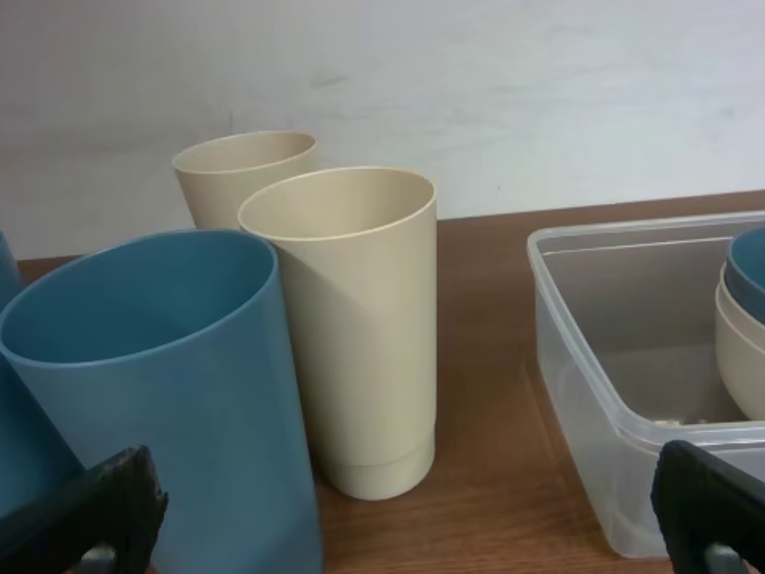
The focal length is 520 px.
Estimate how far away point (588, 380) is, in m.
0.231
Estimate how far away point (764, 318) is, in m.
0.276
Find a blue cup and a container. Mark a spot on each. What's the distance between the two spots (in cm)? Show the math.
Blue cup: pixel (126, 364), depth: about 15.7 cm
Container: pixel (345, 220), depth: about 29.1 cm
Gap in the image plane: about 7.8 cm
Depth gap = 29.1 - 15.7 = 13.4 cm
Straight-line distance = sqrt(gap in the image plane^2 + depth gap^2) = sqrt(7.8^2 + 13.4^2) = 15.5 cm
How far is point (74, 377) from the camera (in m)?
0.157
